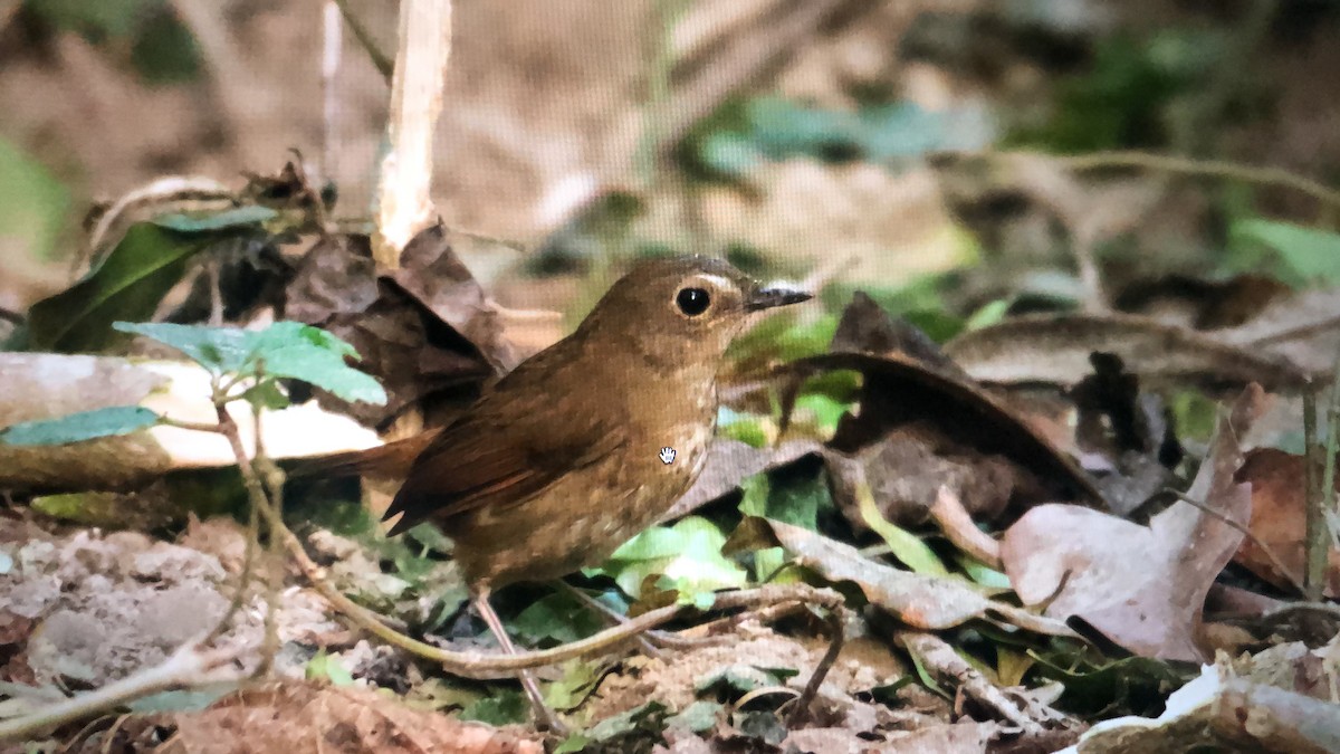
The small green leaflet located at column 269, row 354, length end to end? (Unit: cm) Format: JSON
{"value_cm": 5.8}
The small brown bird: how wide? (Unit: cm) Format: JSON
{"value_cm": 4.8}
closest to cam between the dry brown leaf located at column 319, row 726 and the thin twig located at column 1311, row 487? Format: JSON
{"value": "dry brown leaf"}
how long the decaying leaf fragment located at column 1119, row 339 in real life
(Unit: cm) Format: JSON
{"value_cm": 10.9}
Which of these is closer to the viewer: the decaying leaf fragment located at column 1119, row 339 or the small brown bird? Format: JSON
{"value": "small brown bird"}
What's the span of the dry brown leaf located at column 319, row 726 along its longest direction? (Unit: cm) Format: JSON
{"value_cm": 9.4}
